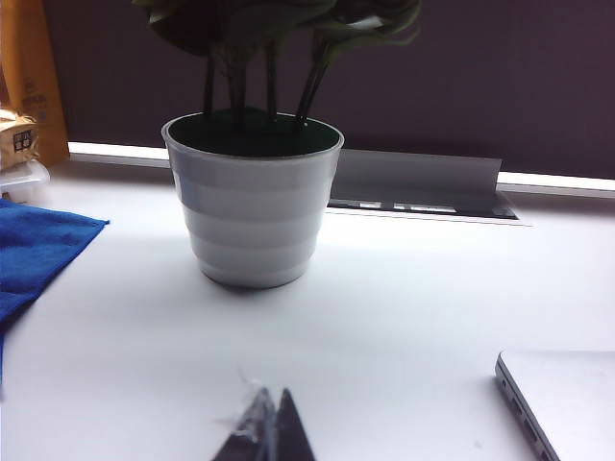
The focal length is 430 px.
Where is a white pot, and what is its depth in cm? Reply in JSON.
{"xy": [253, 210], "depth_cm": 35.0}
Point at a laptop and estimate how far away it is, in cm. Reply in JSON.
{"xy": [560, 393], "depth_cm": 28.5}
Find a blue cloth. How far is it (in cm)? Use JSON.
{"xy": [41, 240], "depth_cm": 44.0}
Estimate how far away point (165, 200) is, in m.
0.560
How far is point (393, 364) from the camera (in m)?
0.324
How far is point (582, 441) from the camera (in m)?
0.252
